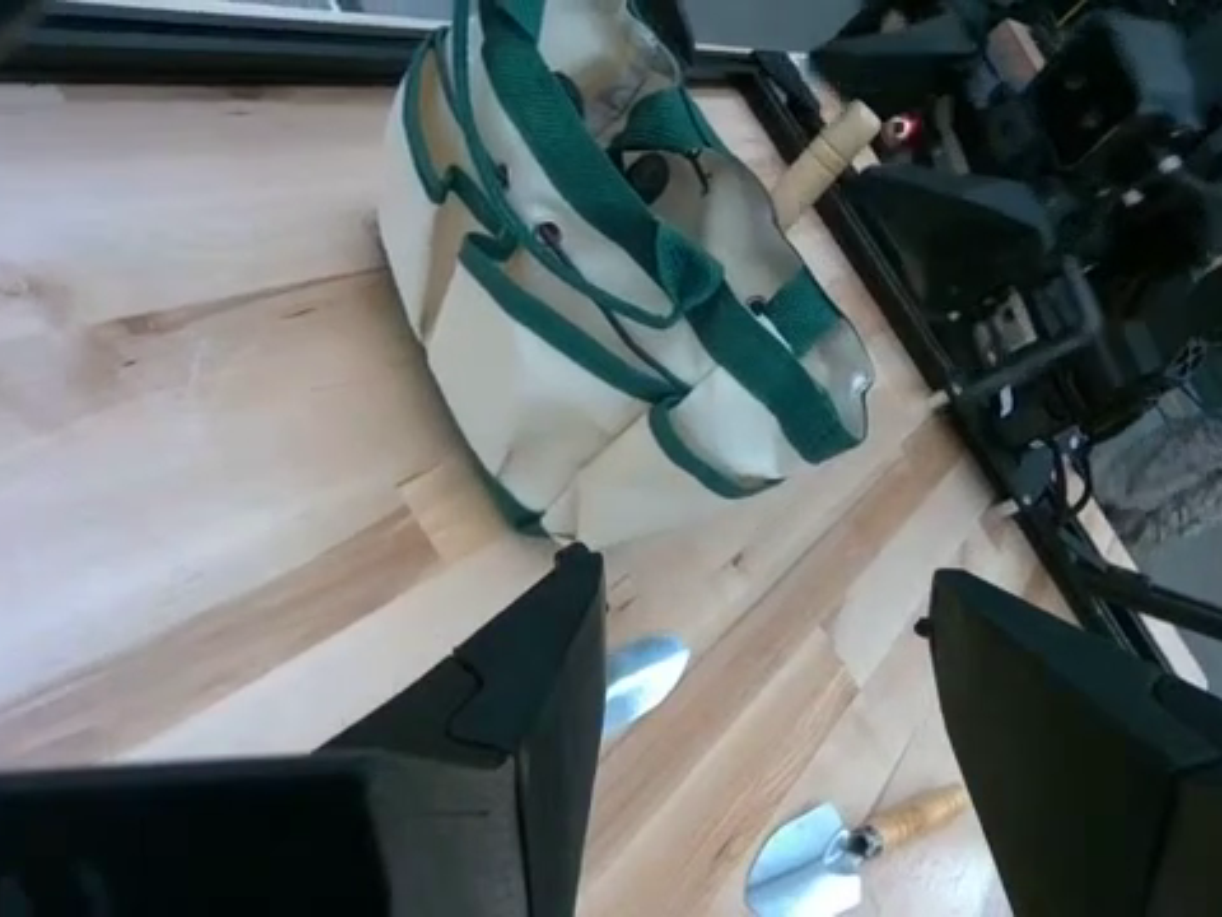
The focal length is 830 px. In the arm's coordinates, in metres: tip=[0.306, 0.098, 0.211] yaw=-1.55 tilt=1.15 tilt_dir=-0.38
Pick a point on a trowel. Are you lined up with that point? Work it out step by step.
Trowel: at (810, 857)
Spot straight below the gripper: (262, 873)
Gap right in the image ≈ 0.233 m
Gap up in the image ≈ 0.037 m
Image right, in the arm's axes = (cos(yaw), sin(yaw)) = (cos(-1.55), sin(-1.55)) = (0.021, -1.000)
Image up, in the arm's axes = (-sin(yaw), cos(yaw)) = (1.000, 0.021)
Move = gap right · image right + gap up · image up = 0.233 · (0.021, -1.000) + 0.037 · (1.000, 0.021) = (0.042, -0.232) m
Goal = tip + move = (0.306, 0.098) + (0.042, -0.232) = (0.348, -0.134) m
Length of the move = √(0.042² + (-0.232)²) = 0.236 m
Lined up (within 0.02 m)? 0.236 ≥ 0.02, so no
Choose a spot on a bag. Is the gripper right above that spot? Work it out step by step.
Bag: at (647, 352)
Spot straight below the gripper: (262, 873)
Gap right in the image ≈ 0.040 m
Gap up in the image ≈ 0.150 m
Image right, in the arm's axes = (cos(yaw), sin(yaw)) = (cos(-1.55), sin(-1.55)) = (0.021, -1.000)
Image up, in the arm's axes = (-sin(yaw), cos(yaw)) = (1.000, 0.021)
Move = gap right · image right + gap up · image up = 0.040 · (0.021, -1.000) + 0.150 · (1.000, 0.021) = (0.151, -0.037) m
Goal = tip + move = (0.306, 0.098) + (0.151, -0.037) = (0.457, 0.061) m
Length of the move = √(0.151² + (-0.037)²) = 0.155 m
Lined up (within 0.02 m)? 0.155 ≥ 0.02, so no
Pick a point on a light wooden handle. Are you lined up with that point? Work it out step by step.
Light wooden handle: at (851, 131)
Spot straight below the gripper: (262, 873)
Gap right in the image ≈ 0.070 m
Gap up in the image ≈ 0.227 m
Image right, in the arm's axes = (cos(yaw), sin(yaw)) = (cos(-1.55), sin(-1.55)) = (0.021, -1.000)
Image up, in the arm's axes = (-sin(yaw), cos(yaw)) = (1.000, 0.021)
Move = gap right · image right + gap up · image up = 0.070 · (0.021, -1.000) + 0.227 · (1.000, 0.021) = (0.228, -0.065) m
Goal = tip + move = (0.306, 0.098) + (0.228, -0.065) = (0.534, 0.033) m
Length of the move = √(0.228² + (-0.065)²) = 0.237 m
Lined up (within 0.02 m)? 0.237 ≥ 0.02, so no
